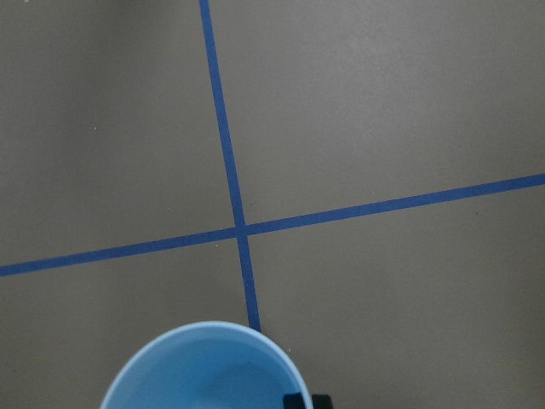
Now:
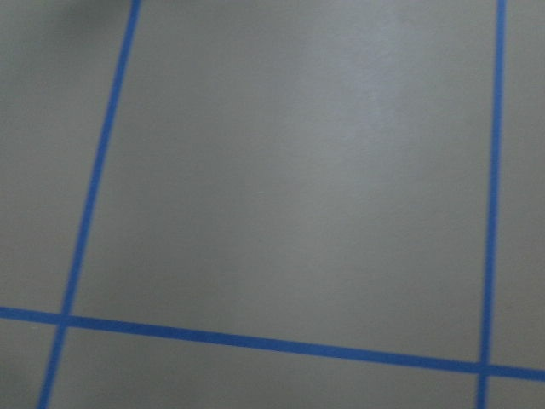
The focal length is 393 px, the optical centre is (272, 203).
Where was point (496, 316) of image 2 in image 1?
out of view
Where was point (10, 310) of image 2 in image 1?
[186, 238]
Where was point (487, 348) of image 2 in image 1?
out of view
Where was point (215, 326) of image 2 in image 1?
[384, 195]
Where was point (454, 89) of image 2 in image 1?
out of view
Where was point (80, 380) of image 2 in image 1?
[274, 280]
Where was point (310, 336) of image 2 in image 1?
[477, 177]
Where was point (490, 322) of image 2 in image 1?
out of view
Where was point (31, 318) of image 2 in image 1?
[208, 239]
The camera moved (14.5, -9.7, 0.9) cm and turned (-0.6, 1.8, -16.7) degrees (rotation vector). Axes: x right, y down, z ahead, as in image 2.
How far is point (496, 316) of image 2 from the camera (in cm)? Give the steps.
Same point in image 1: out of view, so can't triangulate
Depth ~ 37.0 cm
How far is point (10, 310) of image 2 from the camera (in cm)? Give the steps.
Same point in image 1: (186, 238)
Lens distortion: small
With the camera's turn undone = (186, 238) rotated by (0.6, -1.8, 16.7) degrees = (167, 206)
Parallax in x = 167 - 10 = 157 px
Pixels from centre = 167 - 272 = -105 px
Depth = (focal length * move right - pixels from centre * move ahead) / parallax = (393 * 14.5 - (-105) * 0.9) / 157 = (5698.5 - (-94.5)) / 157 = 5793 / 157 = 36.9 cm
